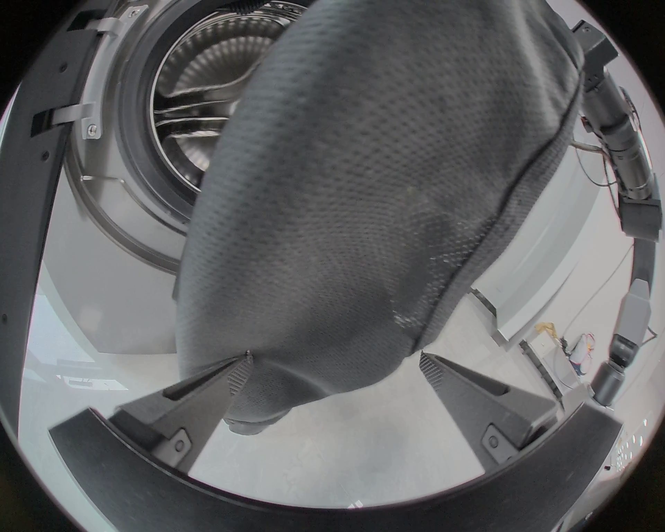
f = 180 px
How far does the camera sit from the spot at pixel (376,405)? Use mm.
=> Close to 413 mm.
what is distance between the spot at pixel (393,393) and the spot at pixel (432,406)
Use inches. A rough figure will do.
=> It comes to 7 in.
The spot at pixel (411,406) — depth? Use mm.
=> I'd estimate 446 mm.
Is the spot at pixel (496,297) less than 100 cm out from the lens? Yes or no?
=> No.
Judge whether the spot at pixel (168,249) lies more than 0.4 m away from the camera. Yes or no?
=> No.
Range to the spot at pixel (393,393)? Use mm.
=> 465 mm from the camera.
